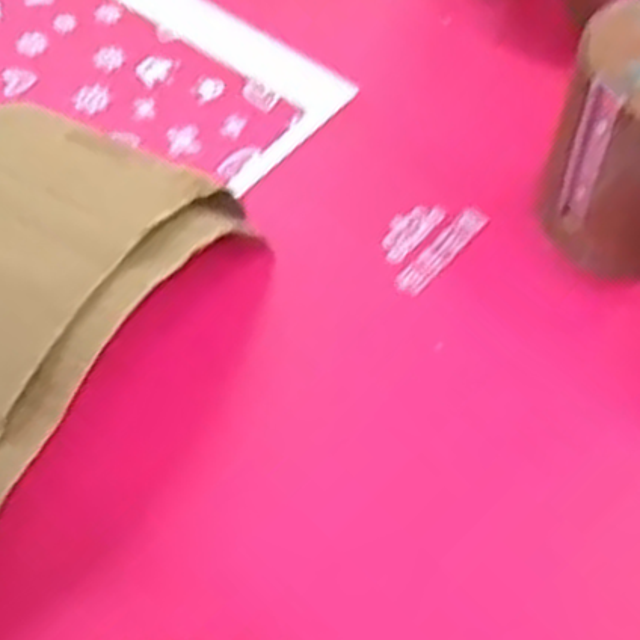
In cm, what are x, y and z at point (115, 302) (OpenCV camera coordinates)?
(-7.9, -0.6, 44.8)

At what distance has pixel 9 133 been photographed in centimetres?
49.4

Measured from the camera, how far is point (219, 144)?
591 mm

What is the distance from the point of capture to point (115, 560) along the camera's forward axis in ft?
1.504

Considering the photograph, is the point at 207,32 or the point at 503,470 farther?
the point at 207,32

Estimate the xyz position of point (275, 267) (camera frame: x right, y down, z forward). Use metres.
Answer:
(-0.020, -0.023, 0.534)

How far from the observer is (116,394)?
489 millimetres

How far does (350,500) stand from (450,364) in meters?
0.082

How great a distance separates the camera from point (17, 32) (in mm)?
637

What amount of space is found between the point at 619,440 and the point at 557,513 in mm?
46

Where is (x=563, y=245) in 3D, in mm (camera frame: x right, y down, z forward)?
(115, -35, 543)

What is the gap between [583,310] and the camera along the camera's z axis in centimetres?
53.5

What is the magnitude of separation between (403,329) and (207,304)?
0.091 meters

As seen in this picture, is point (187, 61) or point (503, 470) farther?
point (187, 61)

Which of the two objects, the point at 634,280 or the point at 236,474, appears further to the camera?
the point at 634,280

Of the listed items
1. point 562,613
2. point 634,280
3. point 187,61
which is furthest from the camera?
point 187,61

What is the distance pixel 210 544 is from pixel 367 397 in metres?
0.099

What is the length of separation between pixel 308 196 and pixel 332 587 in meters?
0.198

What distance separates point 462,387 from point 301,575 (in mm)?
117

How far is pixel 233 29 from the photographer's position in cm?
64.3

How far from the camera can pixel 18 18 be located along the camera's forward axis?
2.103 feet

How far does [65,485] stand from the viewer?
466mm

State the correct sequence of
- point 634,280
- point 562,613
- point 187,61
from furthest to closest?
point 187,61
point 634,280
point 562,613
